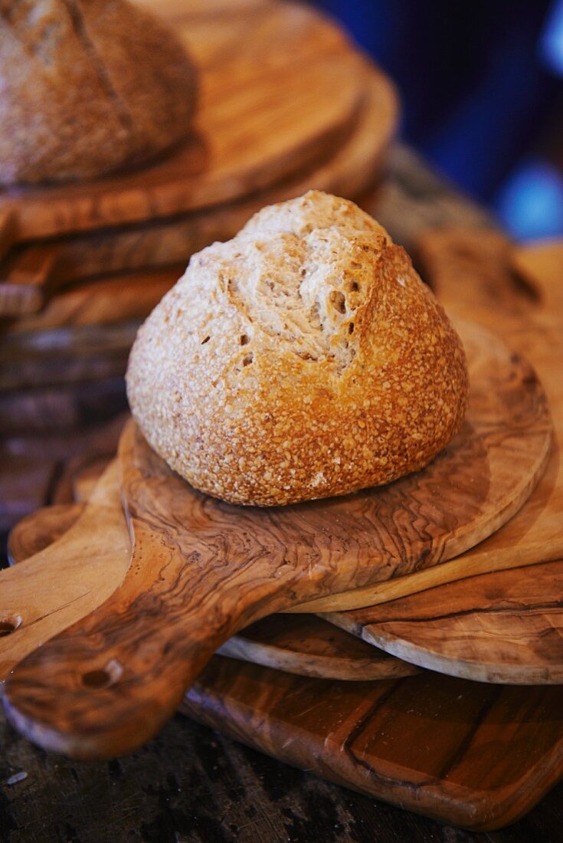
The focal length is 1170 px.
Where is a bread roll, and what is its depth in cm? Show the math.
Pixel: (299, 360)
Opposite edges: (129, 401), (448, 325)
Size in pixels = sqrt((448 - 129)**2 + (401 - 325)**2) = 328 px
Physical size ~ 14.0 cm
Depth = focal length * physical size / size in pixels = 1170 * 14.0 / 328 = 49.9 cm
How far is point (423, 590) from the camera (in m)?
0.50
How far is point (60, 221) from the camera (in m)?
0.66
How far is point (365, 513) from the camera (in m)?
0.50
